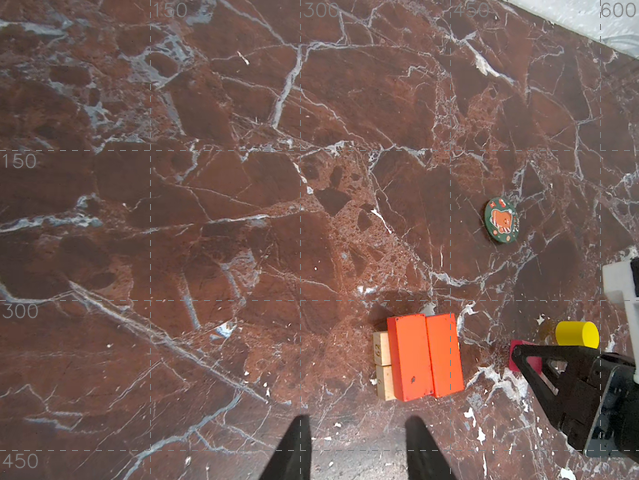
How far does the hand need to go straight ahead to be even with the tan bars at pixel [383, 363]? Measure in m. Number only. 0.121
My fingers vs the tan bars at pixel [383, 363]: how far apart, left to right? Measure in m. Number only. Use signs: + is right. 0.019
